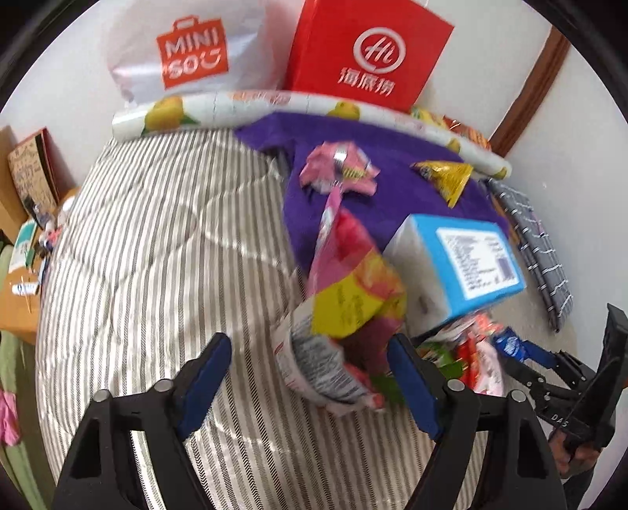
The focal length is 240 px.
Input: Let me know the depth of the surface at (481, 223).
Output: The surface at (481, 223) has a depth from the camera of 0.210 m.
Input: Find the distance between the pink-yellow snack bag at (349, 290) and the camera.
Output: Judging by eye, the pink-yellow snack bag at (349, 290) is 0.119 m from the camera.
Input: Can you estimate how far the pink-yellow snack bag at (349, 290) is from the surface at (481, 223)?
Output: The estimated distance from the pink-yellow snack bag at (349, 290) to the surface at (481, 223) is 0.199 m.
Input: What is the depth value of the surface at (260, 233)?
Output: From where the picture was taken, the surface at (260, 233) is about 0.208 m away.
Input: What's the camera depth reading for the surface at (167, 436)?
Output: The surface at (167, 436) is at a depth of 0.046 m.
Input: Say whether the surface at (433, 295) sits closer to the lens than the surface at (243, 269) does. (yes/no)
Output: Yes
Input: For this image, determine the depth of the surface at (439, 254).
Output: The camera sees the surface at (439, 254) at a depth of 0.165 m.
